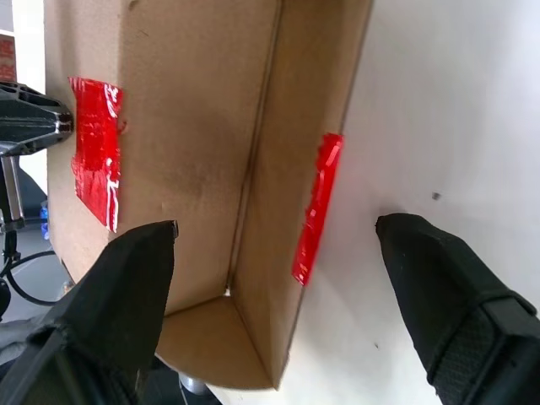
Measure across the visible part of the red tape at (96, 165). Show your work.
Actual size ≈ 4.4 cm
Edges: (96, 81), (96, 217)
Size in pixels = 217 − 81 = 136 px
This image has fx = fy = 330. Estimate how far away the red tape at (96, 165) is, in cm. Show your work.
Distance from the camera = focal length × actual size / size in pixels = 330 × 4.4 / 136 = 10.7 cm
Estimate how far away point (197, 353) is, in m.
0.123
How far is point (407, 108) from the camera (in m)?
0.098
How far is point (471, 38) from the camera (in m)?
0.086
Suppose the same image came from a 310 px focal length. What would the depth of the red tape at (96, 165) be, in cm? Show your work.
Distance from the camera = focal length × actual size / size in pixels = 310 × 4.4 / 136 = 10.0 cm
